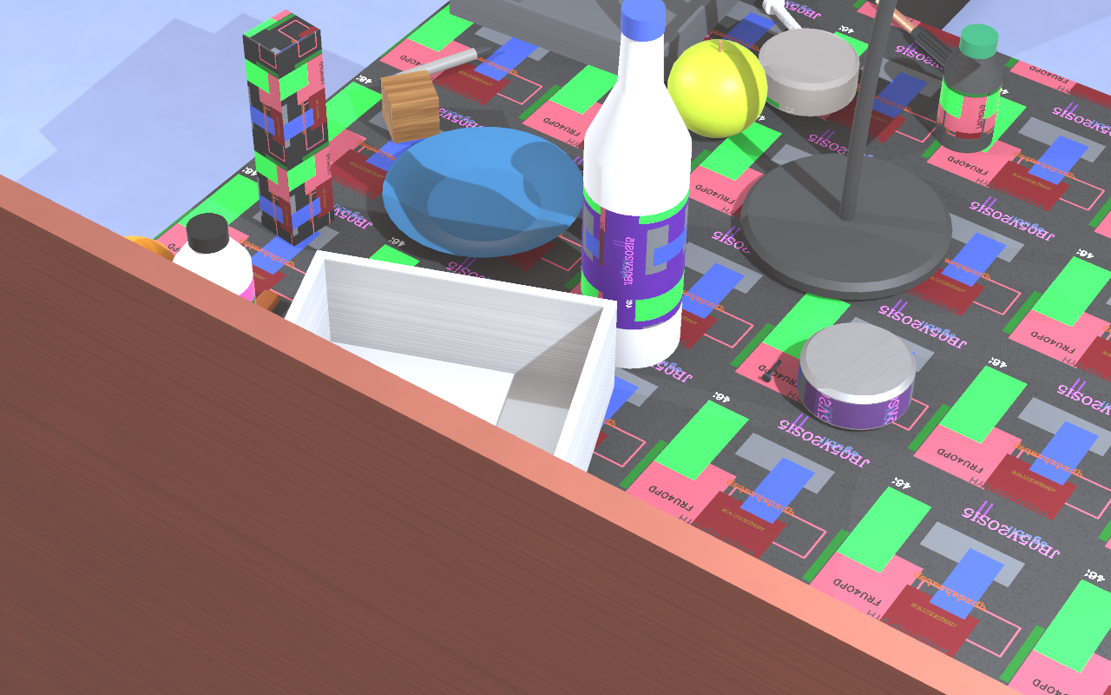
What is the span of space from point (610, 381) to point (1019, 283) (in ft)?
1.137

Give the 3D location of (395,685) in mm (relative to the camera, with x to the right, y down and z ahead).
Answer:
(-91, 192, 1338)

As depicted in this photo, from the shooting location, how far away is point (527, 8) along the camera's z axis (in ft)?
6.667

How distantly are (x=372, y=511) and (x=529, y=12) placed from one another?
2.878 feet

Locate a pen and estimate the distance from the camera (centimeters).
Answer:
[450,61], 202.1 centimeters

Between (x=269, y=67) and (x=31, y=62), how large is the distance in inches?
61.79

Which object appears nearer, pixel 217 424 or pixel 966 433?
pixel 217 424

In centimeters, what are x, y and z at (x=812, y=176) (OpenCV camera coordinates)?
(20.7, -13.7, 189.9)

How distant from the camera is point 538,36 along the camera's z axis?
6.709 ft

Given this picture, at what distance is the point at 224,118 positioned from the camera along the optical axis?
3137 millimetres

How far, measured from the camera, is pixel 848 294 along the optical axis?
1.810 metres

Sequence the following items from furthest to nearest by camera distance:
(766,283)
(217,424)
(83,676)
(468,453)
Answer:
(766,283)
(83,676)
(217,424)
(468,453)

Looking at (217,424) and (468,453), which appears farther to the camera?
(217,424)

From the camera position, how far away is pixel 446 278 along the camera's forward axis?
1707 millimetres

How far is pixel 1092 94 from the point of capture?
201.0 cm

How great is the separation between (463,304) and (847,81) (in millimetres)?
443

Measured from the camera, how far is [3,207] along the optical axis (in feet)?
4.216

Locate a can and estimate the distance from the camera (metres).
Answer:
[809,71], 1.972 metres

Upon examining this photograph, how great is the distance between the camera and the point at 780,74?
196.9 cm
